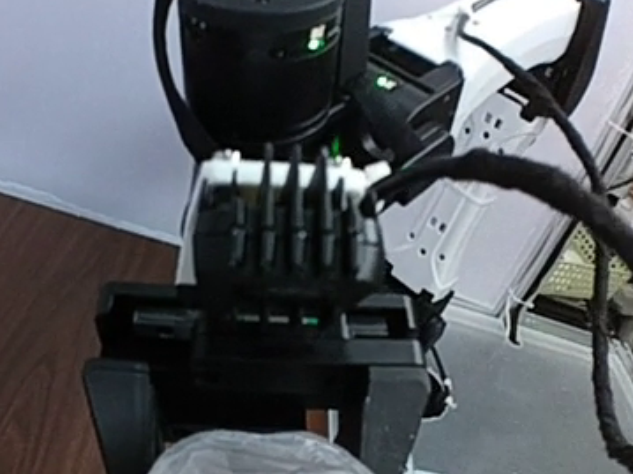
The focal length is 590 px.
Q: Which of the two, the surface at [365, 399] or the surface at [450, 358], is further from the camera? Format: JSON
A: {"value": "surface at [450, 358]"}
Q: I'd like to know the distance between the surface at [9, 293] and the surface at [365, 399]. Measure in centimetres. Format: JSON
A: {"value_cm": 50.7}
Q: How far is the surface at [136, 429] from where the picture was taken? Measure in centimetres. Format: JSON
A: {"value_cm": 14.9}
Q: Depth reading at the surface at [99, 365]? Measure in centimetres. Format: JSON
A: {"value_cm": 15.3}
